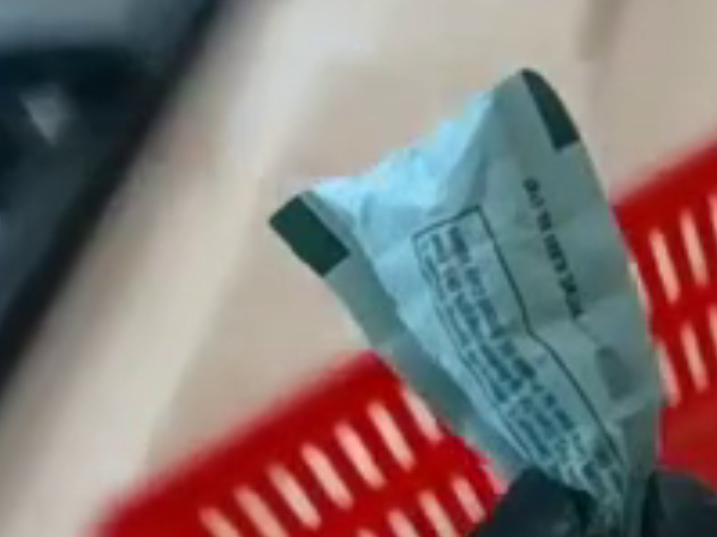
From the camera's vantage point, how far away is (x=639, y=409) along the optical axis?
0.11 m

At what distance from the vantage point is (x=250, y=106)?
39.1cm

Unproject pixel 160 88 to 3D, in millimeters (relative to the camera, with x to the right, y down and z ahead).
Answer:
(-64, -59, 401)

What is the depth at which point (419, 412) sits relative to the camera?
22.1cm

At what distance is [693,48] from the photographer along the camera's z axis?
0.33 metres

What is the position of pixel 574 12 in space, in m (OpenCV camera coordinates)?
(0.069, -0.081, 0.366)

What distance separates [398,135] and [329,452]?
0.16 metres

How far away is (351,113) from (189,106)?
65 mm

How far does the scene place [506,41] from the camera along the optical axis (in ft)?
1.21

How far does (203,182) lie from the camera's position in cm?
37.0

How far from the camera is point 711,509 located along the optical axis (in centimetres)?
9.2

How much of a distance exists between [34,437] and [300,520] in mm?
120

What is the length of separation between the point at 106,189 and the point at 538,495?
0.970 feet

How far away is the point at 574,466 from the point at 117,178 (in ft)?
0.97

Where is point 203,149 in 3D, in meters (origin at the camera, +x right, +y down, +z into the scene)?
(-0.048, -0.038, 0.383)

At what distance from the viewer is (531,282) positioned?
10.9 centimetres

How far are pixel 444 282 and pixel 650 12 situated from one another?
0.27m

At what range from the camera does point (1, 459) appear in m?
0.31
